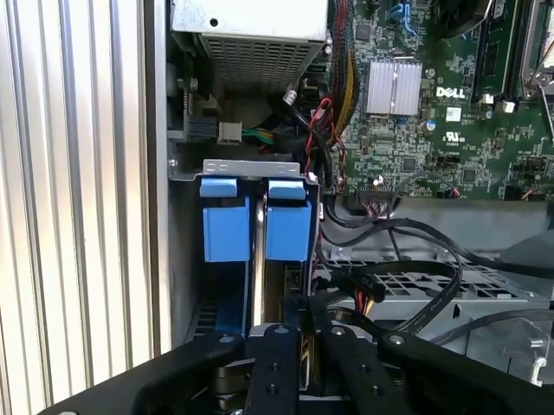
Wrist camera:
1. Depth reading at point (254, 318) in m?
Depth: 0.179m.
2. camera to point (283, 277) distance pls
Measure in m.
It's 0.173m away.
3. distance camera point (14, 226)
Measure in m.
About 0.311m from the camera.
